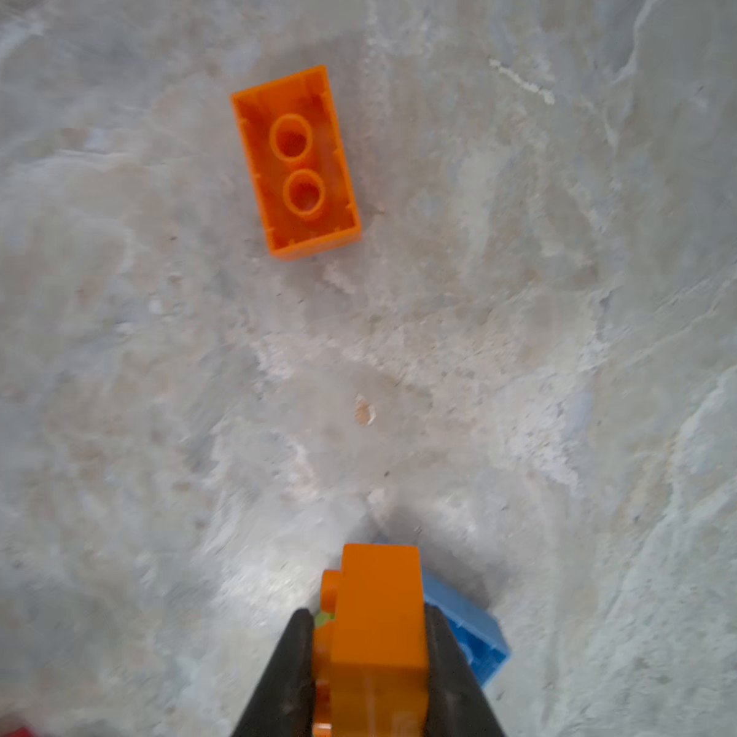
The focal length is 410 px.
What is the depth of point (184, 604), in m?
0.194
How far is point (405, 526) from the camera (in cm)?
18.3
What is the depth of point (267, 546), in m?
0.187
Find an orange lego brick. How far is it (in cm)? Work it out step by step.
Pixel: (286, 113)
Edges: (251, 176), (344, 153)
Apparent span = sqrt((344 - 251)**2 + (176 - 153)**2) = 96 px
True span ~ 3.3 cm
Depth = focal length * true span / apparent span = 410 * 3.3 / 96 = 14.1 cm
